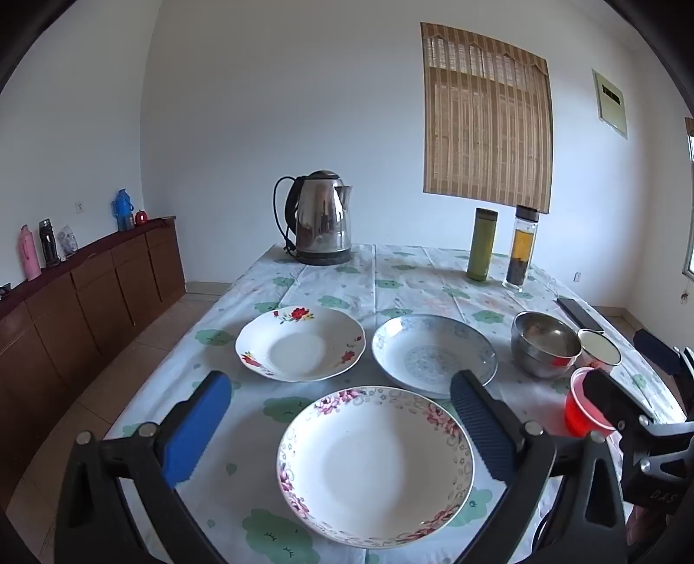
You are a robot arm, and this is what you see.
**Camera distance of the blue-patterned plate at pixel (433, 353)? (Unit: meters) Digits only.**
0.363

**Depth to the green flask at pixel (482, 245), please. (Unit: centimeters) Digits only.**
59.6

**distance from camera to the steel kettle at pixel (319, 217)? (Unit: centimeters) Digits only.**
67.5

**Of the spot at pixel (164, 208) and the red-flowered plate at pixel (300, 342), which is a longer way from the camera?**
spot at pixel (164, 208)

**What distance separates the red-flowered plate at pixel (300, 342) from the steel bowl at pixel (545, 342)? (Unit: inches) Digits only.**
15.5

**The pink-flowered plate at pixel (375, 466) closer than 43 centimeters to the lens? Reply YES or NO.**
YES

